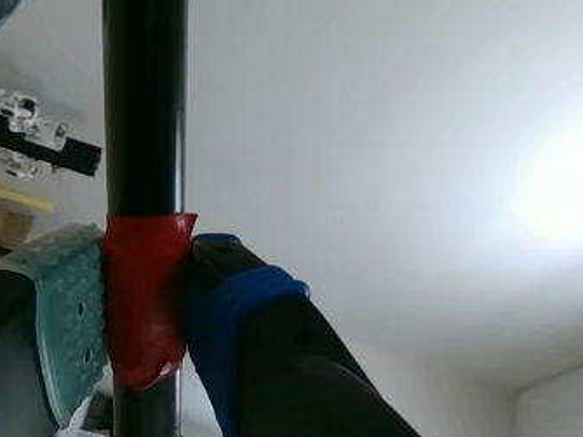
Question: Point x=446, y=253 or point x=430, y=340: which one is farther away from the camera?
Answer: point x=430, y=340

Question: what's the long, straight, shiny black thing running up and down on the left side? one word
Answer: pole

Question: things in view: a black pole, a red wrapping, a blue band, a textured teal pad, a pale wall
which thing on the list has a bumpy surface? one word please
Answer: pad

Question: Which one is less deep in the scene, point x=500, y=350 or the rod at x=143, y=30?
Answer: the rod at x=143, y=30

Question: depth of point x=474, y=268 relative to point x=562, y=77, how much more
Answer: about 0.68 m

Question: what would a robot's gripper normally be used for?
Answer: it's used for grabbing and holding things.

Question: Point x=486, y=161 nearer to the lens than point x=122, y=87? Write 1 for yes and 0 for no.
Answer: 0

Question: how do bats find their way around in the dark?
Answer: many bats make high-pitched sounds and listen for the echoes.

